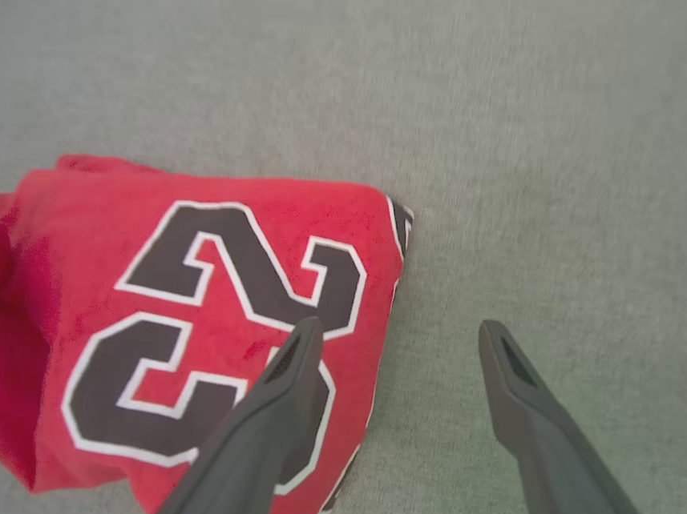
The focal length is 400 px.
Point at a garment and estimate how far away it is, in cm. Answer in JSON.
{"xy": [98, 293], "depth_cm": 12.8}
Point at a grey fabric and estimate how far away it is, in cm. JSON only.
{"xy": [632, 129], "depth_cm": 20.3}
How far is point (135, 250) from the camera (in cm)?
13.6
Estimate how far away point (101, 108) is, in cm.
22.9
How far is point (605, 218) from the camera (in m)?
0.188
